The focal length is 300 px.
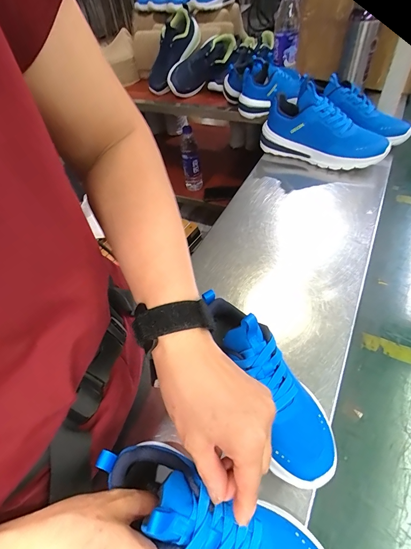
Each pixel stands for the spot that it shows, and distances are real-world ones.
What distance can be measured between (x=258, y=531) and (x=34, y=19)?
1.216ft

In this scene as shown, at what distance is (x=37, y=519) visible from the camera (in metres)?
0.191

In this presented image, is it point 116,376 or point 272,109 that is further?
point 272,109

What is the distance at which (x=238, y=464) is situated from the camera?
18.8 centimetres

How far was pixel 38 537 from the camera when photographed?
0.604ft

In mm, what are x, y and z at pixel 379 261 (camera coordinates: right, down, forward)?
(292, -21, 502)

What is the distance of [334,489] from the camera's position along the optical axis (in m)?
0.313

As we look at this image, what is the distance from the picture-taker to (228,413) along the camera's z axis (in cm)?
18.8

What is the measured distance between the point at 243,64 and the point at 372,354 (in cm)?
87.3

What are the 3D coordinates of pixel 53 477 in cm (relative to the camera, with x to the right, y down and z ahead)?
(-12.0, 16.0, 23.6)

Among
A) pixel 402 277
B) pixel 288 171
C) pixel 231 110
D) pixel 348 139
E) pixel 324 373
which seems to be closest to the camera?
pixel 324 373

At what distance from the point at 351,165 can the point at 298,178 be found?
0.369ft

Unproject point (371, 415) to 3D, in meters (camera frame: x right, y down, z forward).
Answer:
(0.196, 0.166, 0.354)

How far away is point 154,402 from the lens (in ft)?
1.203

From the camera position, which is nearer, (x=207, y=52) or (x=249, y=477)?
(x=249, y=477)

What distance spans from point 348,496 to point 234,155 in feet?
3.971

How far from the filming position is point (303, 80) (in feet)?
2.262

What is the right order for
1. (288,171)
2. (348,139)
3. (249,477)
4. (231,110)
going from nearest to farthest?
1. (249,477)
2. (348,139)
3. (288,171)
4. (231,110)

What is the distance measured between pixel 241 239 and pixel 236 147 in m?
0.851

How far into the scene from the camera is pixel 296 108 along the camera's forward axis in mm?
661

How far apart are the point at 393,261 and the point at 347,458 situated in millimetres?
326

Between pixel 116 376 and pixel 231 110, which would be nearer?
pixel 116 376

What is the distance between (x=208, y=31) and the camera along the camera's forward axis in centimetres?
91.3
